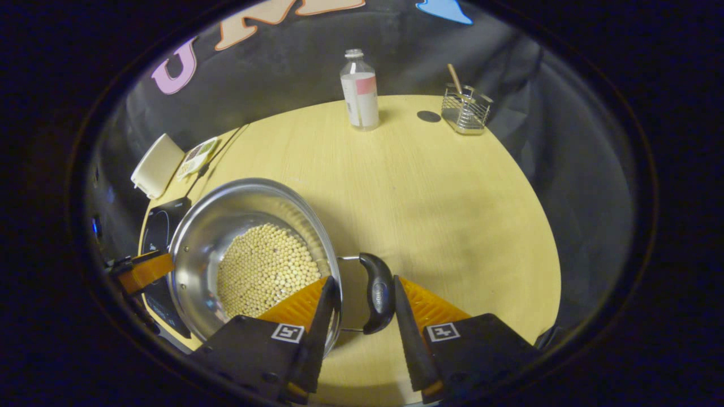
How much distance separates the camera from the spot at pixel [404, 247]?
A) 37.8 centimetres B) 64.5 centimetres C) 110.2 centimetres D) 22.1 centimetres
D
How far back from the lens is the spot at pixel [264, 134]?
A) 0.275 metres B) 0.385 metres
B
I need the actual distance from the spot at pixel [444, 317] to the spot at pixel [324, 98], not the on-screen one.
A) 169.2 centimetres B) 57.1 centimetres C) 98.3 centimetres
B
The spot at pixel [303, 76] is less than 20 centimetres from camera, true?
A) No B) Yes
A
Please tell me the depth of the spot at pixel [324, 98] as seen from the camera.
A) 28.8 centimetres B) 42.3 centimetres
B
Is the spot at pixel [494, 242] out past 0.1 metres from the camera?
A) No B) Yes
B
